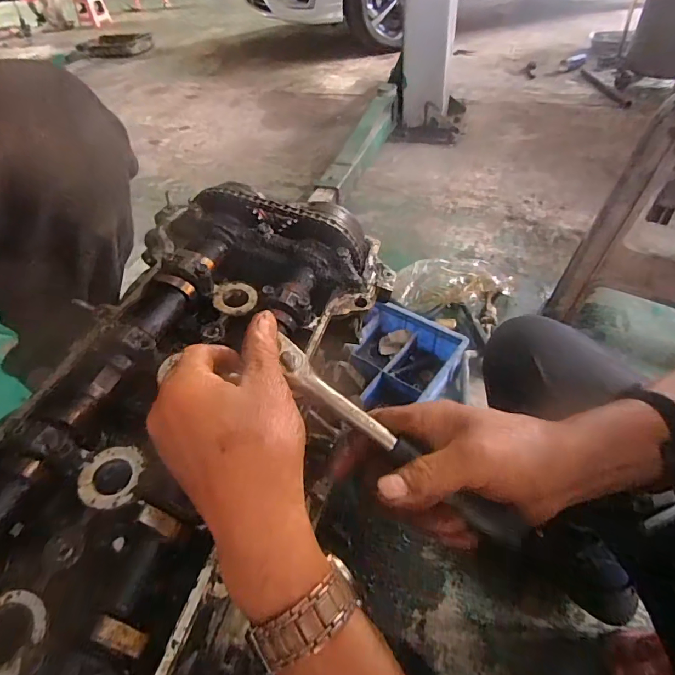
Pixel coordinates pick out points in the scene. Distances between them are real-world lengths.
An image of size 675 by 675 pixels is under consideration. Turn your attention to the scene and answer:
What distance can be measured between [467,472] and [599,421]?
109 millimetres

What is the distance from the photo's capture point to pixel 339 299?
16.24 inches

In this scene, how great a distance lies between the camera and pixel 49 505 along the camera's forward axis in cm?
27.3

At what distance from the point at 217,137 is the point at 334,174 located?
50.32 inches

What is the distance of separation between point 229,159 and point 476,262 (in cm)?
181.7

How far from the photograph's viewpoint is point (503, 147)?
1.773m

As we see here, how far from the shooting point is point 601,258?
35.61 inches

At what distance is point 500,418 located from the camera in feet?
0.840

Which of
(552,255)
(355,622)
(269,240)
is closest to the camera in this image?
(355,622)

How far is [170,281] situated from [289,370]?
0.169 meters

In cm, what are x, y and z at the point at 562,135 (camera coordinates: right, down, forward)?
(96.7, -87.8, 183.1)

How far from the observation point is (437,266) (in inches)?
44.71

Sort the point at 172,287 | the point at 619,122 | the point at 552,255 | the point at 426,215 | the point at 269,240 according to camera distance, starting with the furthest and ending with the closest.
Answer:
the point at 619,122, the point at 426,215, the point at 552,255, the point at 269,240, the point at 172,287

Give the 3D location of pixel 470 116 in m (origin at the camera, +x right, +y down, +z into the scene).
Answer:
(0.635, -1.067, 2.015)

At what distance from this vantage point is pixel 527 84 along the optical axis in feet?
7.659

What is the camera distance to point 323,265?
412mm

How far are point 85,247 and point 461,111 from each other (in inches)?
78.15

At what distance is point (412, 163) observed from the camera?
1.693 m

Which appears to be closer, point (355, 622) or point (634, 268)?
point (355, 622)

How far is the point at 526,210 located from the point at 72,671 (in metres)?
1.537

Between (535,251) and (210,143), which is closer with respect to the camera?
(535,251)

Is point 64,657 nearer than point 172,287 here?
Yes

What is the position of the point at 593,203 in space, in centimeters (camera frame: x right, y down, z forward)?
(83.3, -44.6, 141.0)
